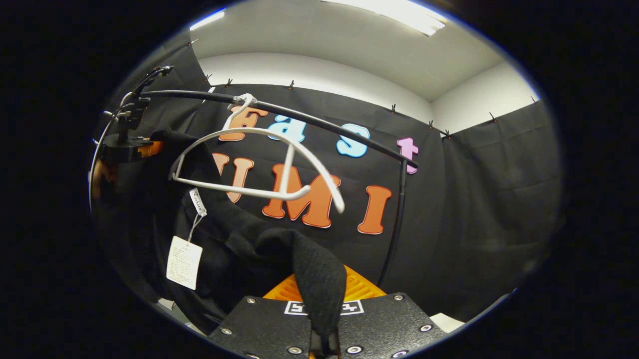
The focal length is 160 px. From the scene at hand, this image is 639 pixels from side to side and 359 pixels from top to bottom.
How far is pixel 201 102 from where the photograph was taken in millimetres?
849

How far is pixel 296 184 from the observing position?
0.871 meters

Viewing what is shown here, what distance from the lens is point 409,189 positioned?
0.922 meters

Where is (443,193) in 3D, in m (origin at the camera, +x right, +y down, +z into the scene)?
(0.915, 0.084, 0.944)

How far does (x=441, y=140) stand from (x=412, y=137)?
340 millimetres

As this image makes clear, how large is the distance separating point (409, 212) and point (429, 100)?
2.401m

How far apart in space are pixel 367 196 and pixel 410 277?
2.534ft

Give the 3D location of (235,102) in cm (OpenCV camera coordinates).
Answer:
(-16.3, -17.6, 23.6)

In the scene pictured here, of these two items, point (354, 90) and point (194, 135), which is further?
point (354, 90)

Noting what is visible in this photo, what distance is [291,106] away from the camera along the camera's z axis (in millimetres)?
954

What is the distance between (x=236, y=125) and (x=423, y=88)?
8.607ft

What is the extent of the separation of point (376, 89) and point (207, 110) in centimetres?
192.2

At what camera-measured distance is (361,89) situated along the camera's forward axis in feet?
5.314

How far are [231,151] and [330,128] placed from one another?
2.626ft

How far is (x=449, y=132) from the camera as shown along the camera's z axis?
106.7 centimetres

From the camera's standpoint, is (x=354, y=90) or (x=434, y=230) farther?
(x=354, y=90)

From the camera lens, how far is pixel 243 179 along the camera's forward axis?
837mm

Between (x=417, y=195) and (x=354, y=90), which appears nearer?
(x=417, y=195)

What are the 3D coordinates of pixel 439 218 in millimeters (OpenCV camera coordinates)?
(869, 295, 911)

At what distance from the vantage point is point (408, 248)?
2.806 feet

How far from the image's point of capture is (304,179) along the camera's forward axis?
0.890m
